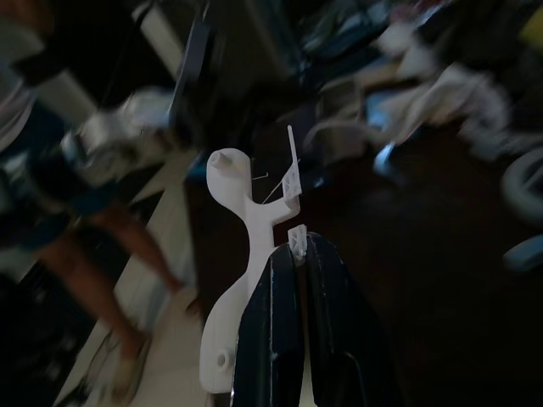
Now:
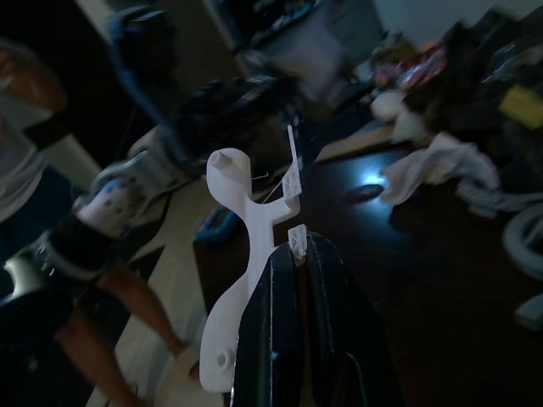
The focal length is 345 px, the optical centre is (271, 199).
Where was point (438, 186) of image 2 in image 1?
[441, 128]
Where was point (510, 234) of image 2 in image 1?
[510, 178]
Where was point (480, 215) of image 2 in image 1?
[482, 158]
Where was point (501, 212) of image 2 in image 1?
[503, 154]
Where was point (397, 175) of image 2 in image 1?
[397, 113]
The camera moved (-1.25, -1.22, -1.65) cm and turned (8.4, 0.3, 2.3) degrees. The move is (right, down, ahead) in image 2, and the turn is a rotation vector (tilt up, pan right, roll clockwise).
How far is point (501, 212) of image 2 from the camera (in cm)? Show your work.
Same point in image 1: (503, 154)
Lens distortion: small
Corrected for the turn = (503, 154) rotated by (-8.4, -0.3, -2.3) degrees = (497, 196)
Parallax in y = 196 - 212 = -16 px
Pixels from centre = 196 - 199 = -3 px
Depth = (focal length × move down - pixels from centre × move ahead) / parallax = (345 × (-1.22) - (-3) × (-1.65)) / (-16) = (-420.9 - 4.95) / (-16) = -425.85 / (-16) = 26.6 cm
